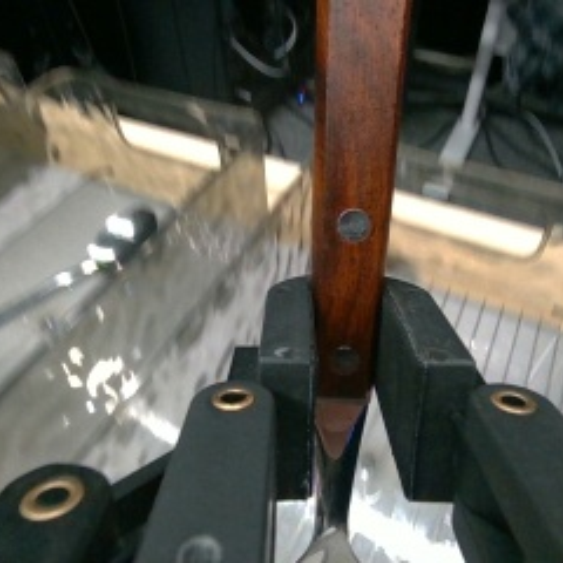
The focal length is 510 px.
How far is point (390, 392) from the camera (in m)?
0.086
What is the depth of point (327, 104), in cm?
7.7
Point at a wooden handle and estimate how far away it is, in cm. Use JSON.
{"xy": [364, 26], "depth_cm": 7.3}
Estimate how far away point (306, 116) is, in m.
1.619
